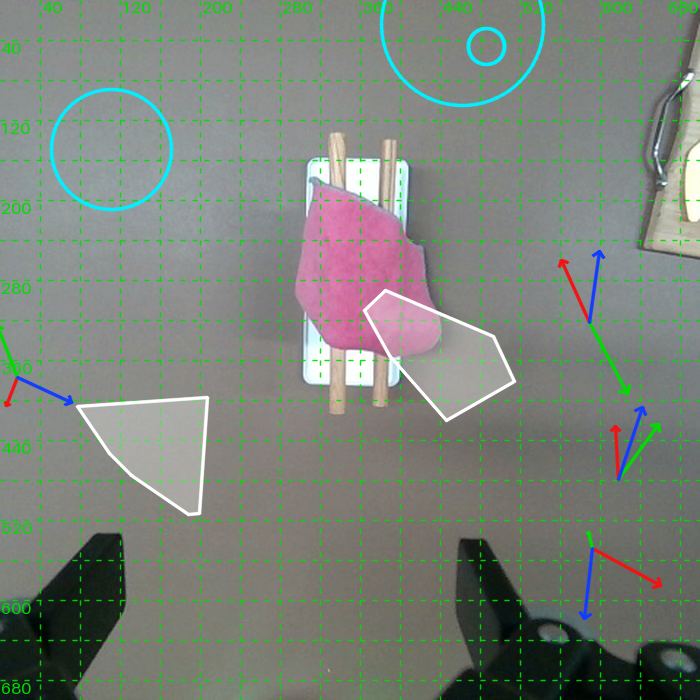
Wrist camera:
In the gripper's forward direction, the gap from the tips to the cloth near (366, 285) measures 331 mm.
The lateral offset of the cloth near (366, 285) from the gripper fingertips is 43 mm to the right.
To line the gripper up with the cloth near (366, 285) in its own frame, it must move 95 mm up.
